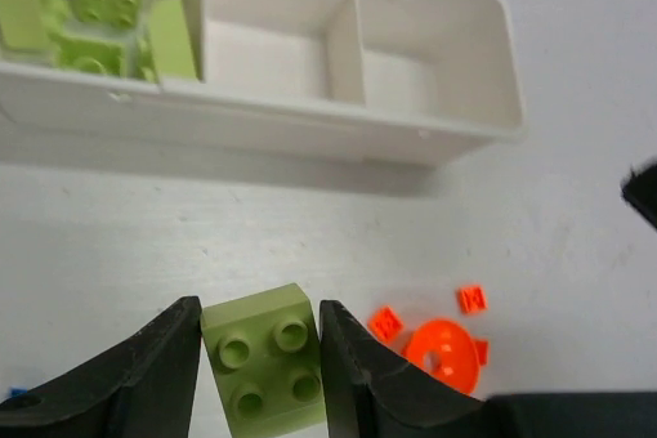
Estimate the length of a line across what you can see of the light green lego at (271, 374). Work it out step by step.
Real size ≈ 4.1 cm
Endpoints: (249, 296), (288, 432)
Apparent size = √((288 - 249)² + (432 - 296)²) = 141 px
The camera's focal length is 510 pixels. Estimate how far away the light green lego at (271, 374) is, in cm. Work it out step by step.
Depth = focal length · real size / apparent size = 510 · 4.1 / 141 = 14.8 cm
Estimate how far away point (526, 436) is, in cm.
3.3
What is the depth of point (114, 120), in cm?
23.5
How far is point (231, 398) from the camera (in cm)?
14.0
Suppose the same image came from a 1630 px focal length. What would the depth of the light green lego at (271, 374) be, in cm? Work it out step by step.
Depth = focal length · real size / apparent size = 1630 · 4.1 / 141 = 47.4 cm
